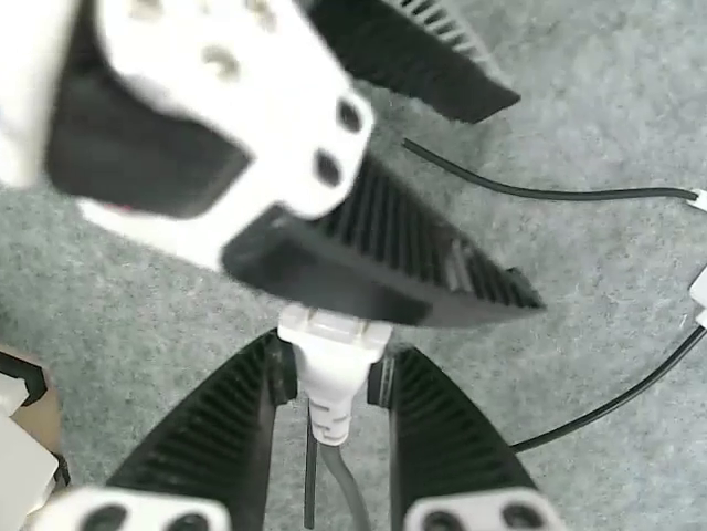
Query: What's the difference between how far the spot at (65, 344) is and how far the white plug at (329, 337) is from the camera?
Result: 106 mm
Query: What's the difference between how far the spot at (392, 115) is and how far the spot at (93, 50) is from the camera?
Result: 142 mm
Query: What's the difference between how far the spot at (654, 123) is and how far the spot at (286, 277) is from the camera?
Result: 129 mm
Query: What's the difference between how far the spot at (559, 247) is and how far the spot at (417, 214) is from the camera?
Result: 141 mm
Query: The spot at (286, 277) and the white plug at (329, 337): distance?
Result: 49 mm
